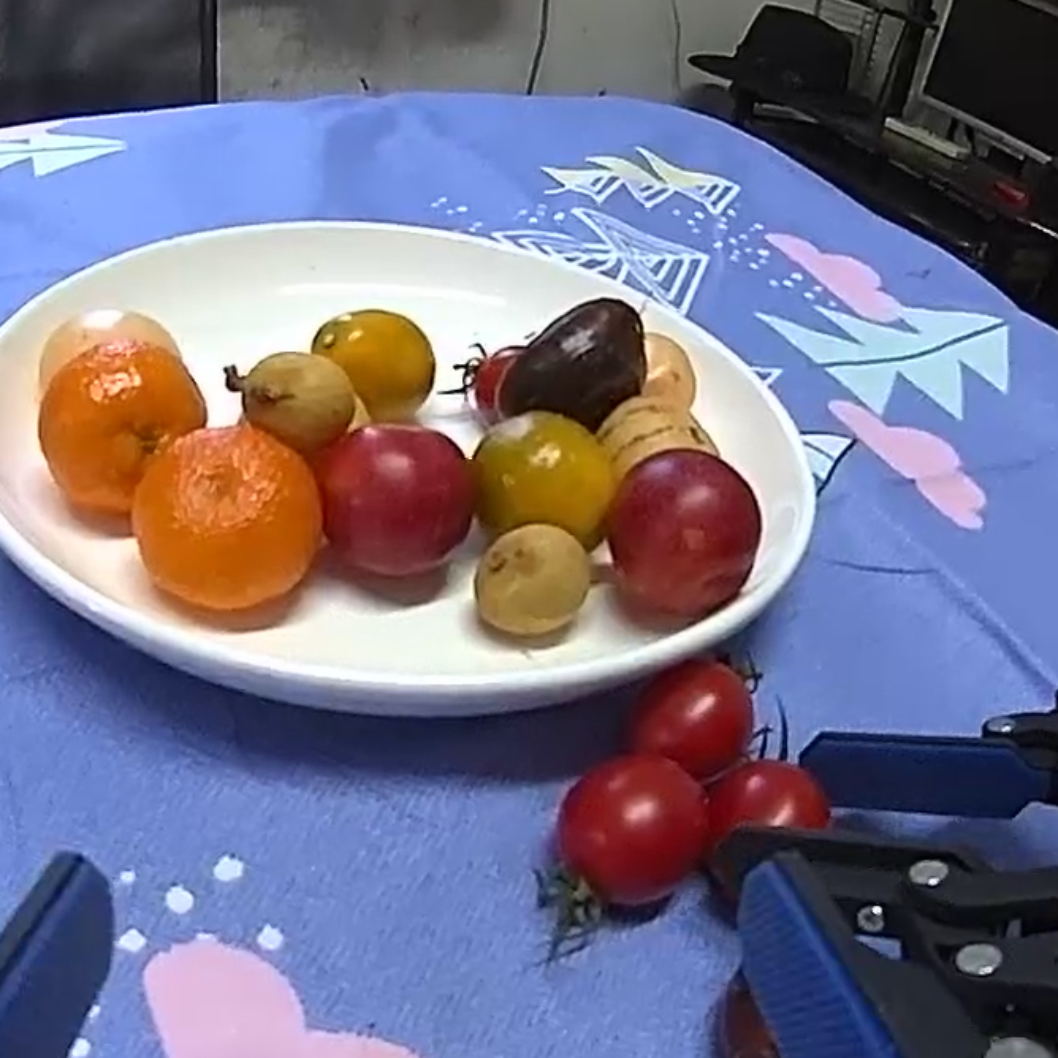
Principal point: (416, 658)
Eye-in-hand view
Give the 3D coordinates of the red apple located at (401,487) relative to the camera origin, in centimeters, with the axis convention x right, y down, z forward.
(-0.5, -2.7, 23.0)
